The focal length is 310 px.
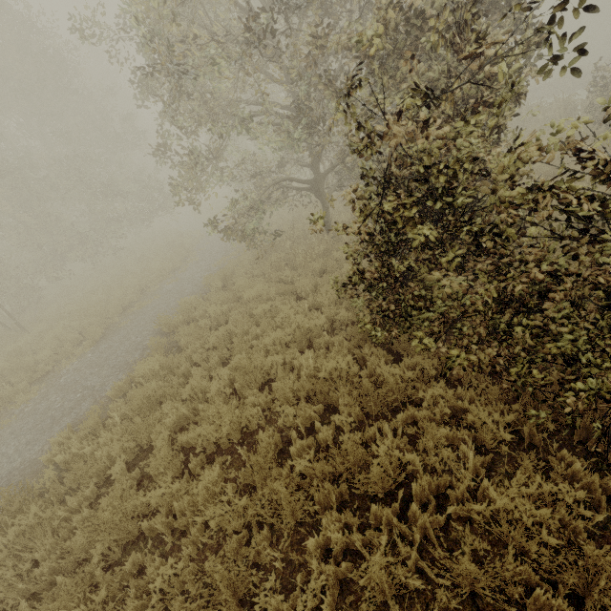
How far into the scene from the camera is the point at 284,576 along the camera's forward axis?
11.1 ft

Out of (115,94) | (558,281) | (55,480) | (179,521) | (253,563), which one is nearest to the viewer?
(558,281)

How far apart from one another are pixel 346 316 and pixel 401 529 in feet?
14.1

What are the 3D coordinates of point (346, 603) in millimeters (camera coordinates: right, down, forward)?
(405, 2981, 3053)

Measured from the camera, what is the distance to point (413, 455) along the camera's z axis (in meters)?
3.68

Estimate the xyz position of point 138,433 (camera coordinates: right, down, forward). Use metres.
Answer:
(-3.04, 2.34, 5.57)

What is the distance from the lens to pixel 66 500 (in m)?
4.79

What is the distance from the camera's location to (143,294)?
44.5 ft

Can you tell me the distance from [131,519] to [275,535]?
202cm

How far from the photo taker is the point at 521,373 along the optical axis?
308cm

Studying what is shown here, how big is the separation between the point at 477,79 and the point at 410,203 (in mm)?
2389

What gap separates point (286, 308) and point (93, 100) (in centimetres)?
2169

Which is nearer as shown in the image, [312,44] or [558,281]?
[558,281]

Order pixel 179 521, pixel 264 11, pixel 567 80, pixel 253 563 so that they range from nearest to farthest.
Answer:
1. pixel 253 563
2. pixel 179 521
3. pixel 264 11
4. pixel 567 80

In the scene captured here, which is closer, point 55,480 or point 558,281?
point 558,281

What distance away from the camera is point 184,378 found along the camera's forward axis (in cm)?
696

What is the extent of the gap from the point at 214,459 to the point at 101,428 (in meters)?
2.61

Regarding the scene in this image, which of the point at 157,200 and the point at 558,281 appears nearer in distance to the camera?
the point at 558,281

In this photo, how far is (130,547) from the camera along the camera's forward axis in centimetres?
414

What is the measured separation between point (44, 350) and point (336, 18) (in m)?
12.8

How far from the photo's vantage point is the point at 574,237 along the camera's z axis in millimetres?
2406

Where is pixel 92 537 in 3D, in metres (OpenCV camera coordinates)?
(-2.96, 3.21, 4.24)

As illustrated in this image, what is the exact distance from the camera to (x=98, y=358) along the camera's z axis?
9.36 metres
